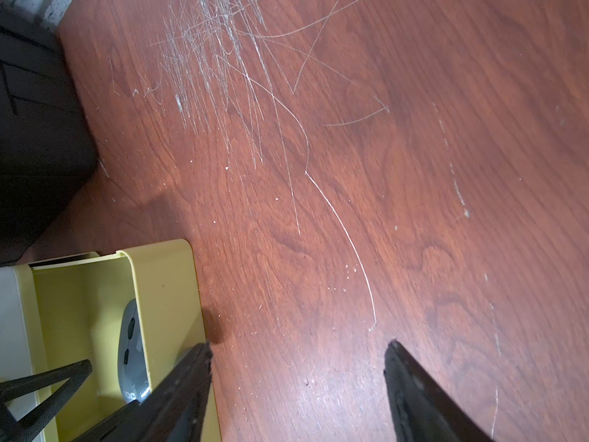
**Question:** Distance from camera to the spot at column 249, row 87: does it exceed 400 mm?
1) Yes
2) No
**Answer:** 2) No

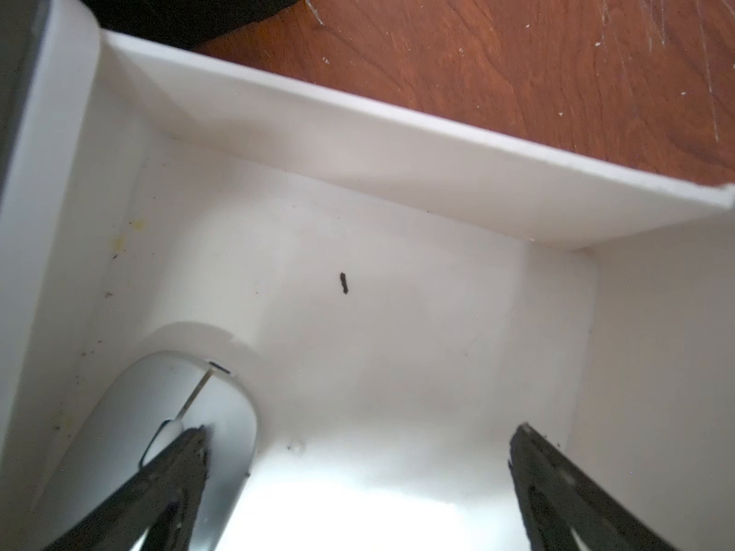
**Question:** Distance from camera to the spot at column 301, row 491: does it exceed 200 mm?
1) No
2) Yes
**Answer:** 1) No

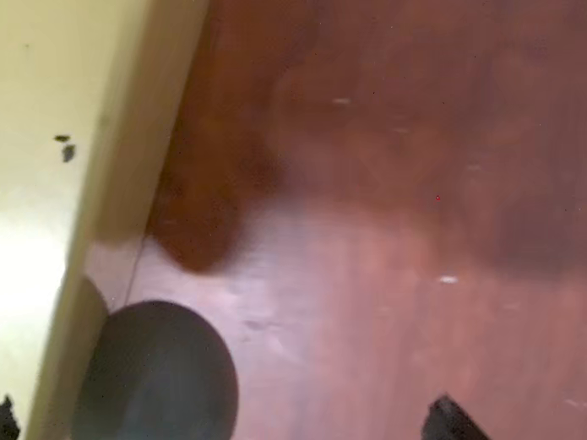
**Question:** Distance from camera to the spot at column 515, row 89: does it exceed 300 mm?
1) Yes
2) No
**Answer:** 2) No

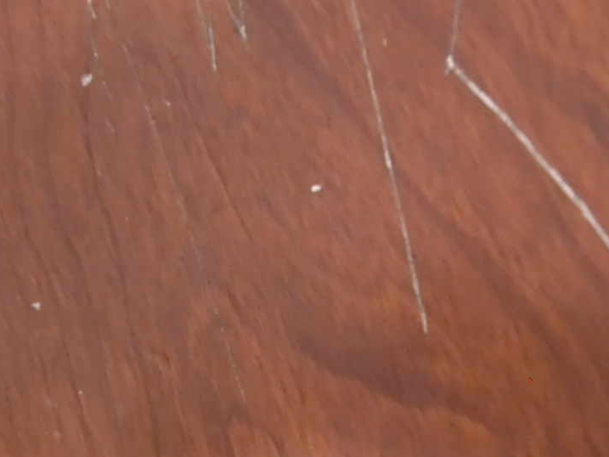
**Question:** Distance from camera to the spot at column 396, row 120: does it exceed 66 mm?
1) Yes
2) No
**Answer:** 1) Yes

